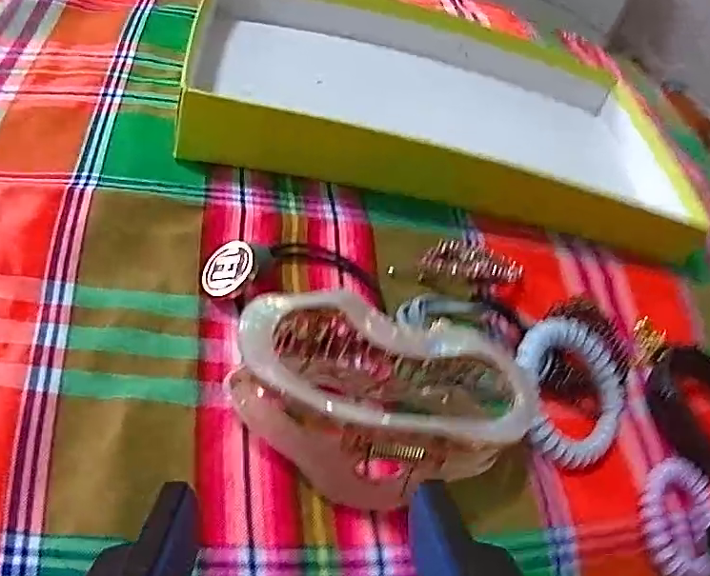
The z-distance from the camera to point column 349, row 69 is 31.6 cm.
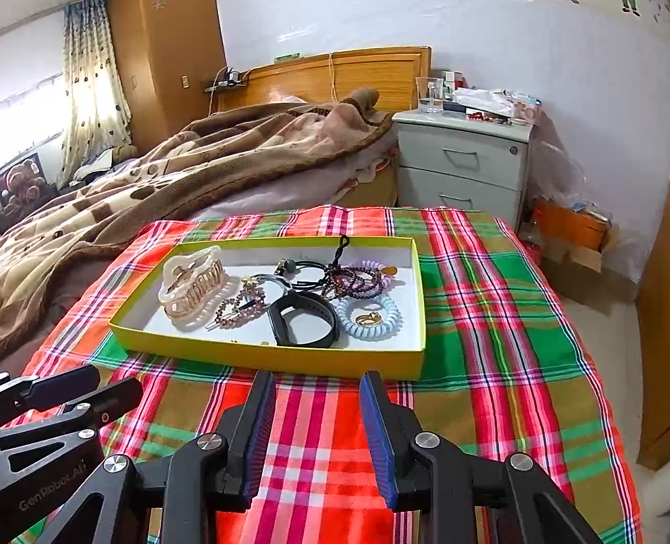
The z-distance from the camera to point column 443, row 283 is 30.6 cm.
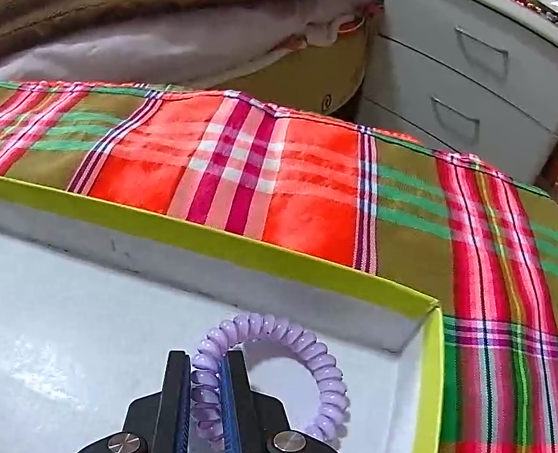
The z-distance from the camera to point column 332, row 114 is 79.4 cm.
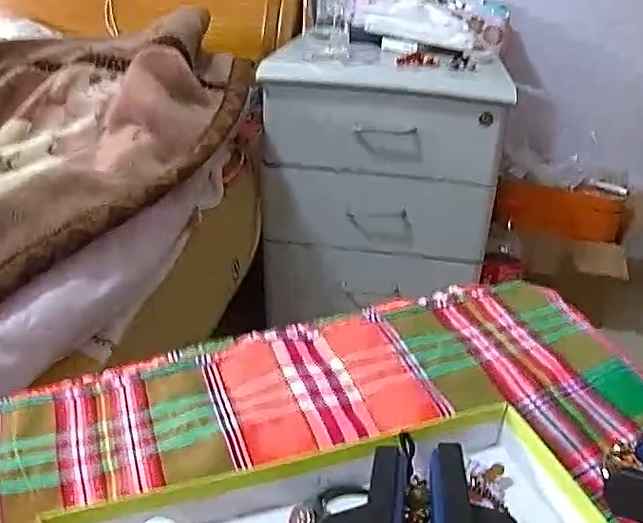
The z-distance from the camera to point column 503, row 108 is 84.4 cm.
